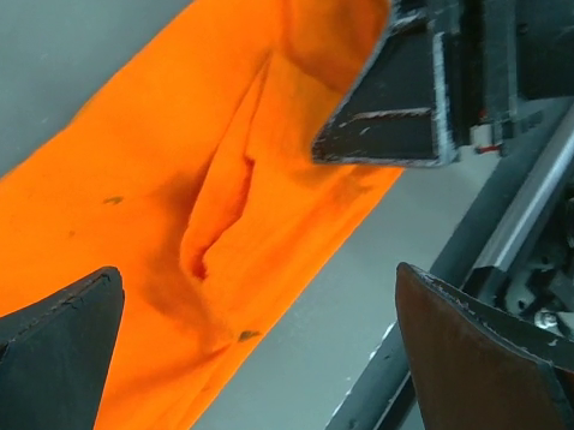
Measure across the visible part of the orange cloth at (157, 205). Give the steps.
True size ~ 14.9 cm
Endpoints: (76, 117), (270, 327)
Apparent size = sqrt((270 - 76)**2 + (327 - 117)**2) = 286 px
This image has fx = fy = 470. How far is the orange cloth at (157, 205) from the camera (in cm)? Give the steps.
Distance = focal length * true size / apparent size = 470 * 14.9 / 286 = 24.5 cm
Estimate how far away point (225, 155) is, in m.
0.247
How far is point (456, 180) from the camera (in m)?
0.326
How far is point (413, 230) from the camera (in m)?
0.308
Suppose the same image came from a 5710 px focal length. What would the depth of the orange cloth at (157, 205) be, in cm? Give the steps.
Distance = focal length * true size / apparent size = 5710 * 14.9 / 286 = 297.5 cm
